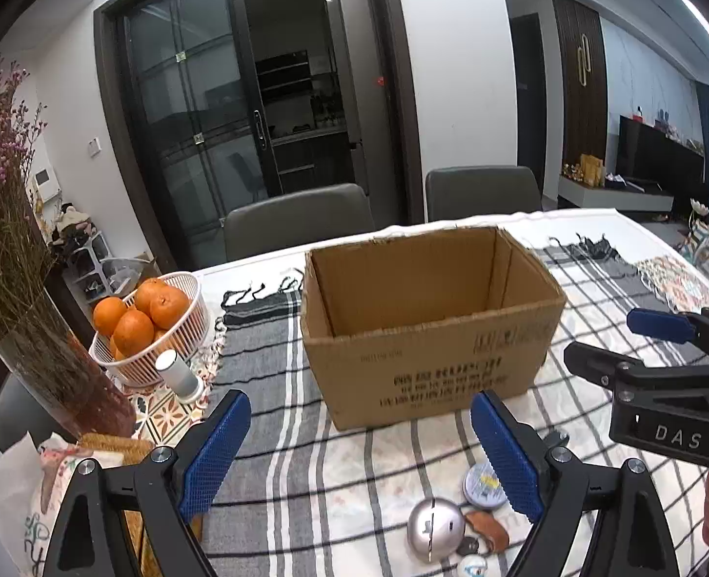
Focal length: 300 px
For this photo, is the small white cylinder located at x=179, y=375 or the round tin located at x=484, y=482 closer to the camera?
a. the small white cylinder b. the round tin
b.
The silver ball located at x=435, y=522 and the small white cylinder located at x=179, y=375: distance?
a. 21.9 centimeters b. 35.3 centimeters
b.
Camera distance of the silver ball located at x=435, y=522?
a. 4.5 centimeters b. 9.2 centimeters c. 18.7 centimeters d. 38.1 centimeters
c.
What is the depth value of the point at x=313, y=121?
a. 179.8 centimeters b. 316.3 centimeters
b.
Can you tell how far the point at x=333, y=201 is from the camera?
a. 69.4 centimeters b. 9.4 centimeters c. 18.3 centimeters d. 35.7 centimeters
a.
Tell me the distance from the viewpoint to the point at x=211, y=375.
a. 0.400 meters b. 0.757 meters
a.
